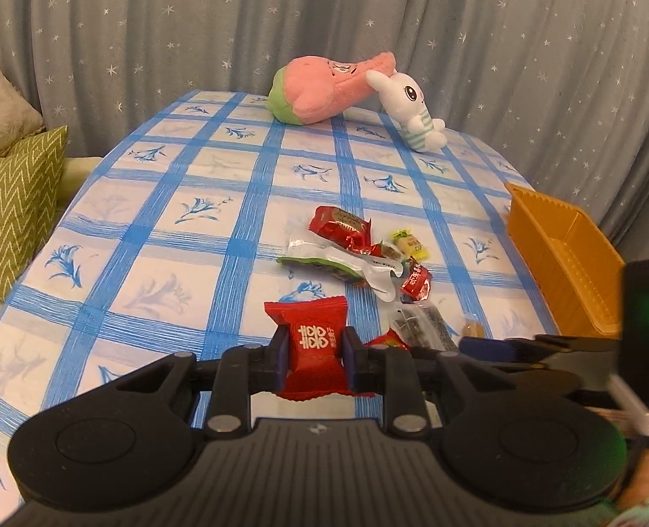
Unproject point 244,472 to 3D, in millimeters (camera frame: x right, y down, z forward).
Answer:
(-14, 37, 47)

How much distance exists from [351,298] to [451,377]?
206 millimetres

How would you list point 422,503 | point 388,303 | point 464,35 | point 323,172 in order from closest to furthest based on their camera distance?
point 422,503
point 388,303
point 323,172
point 464,35

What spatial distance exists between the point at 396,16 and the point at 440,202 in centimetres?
48.6

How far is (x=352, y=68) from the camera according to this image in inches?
19.65

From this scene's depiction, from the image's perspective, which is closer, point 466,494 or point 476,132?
point 466,494

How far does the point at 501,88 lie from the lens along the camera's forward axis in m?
0.71

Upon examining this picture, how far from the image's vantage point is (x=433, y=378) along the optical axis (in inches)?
3.53

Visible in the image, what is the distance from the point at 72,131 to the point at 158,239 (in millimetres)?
876

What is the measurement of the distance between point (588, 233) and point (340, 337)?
0.53m

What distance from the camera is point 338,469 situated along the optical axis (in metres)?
0.05

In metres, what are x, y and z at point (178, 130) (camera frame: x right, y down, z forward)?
(-0.249, -0.228, 0.468)

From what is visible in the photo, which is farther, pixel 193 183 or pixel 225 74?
pixel 225 74

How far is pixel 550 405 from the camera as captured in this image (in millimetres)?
57

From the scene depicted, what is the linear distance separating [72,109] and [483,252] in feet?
3.75

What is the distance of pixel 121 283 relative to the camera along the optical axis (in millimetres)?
242

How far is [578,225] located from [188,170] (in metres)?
0.64

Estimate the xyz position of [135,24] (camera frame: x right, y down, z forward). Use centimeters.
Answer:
(-48.3, -61.3, 52.8)

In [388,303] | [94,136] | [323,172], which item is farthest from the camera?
[94,136]

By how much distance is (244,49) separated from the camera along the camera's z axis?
25.06 inches

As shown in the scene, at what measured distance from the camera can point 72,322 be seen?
0.659 ft

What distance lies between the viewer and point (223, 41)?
0.60 metres

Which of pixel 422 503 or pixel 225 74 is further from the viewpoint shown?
pixel 225 74
